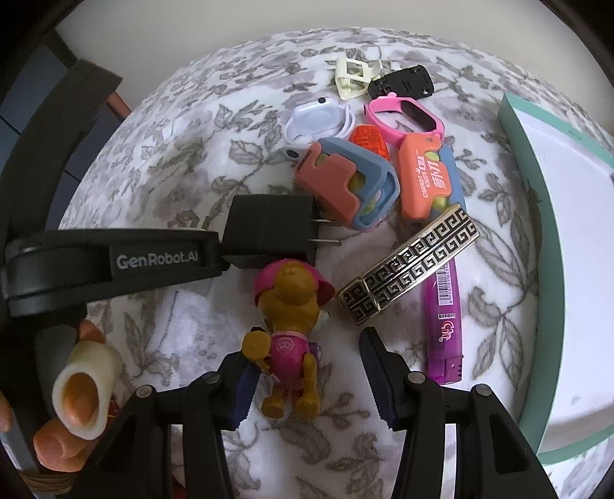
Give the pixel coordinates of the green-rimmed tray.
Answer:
[537, 230]

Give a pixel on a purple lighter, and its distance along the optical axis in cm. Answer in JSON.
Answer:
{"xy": [441, 326], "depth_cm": 10.2}

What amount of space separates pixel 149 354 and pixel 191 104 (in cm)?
35.8

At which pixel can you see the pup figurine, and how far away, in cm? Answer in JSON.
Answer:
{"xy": [290, 334], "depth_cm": 9.5}

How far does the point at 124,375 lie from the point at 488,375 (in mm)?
274

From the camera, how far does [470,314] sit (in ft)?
0.355

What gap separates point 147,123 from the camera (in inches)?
12.12

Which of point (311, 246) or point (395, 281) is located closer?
point (395, 281)

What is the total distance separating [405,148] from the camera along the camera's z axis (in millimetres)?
127

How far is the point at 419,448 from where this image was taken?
43 mm

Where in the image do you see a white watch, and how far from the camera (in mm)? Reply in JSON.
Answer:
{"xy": [317, 119], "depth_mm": 157}

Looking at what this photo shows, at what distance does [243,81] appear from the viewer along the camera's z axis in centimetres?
24.9

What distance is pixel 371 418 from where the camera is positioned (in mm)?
105

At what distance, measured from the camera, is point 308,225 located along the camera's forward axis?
12.0 centimetres

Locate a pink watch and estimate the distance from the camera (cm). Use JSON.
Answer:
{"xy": [403, 115], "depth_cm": 16.0}

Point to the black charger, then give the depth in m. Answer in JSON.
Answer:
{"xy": [269, 236], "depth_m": 0.121}

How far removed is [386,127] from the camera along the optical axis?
13.9 cm

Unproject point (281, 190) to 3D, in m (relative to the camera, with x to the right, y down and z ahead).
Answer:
(-0.021, -0.057, 0.161)

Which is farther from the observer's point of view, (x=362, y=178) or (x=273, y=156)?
(x=273, y=156)

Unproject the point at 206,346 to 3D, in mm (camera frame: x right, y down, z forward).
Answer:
(-68, 49, 138)

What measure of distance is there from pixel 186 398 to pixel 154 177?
0.260 m

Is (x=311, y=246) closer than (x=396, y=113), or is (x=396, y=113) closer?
(x=311, y=246)

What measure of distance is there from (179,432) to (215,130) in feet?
0.947
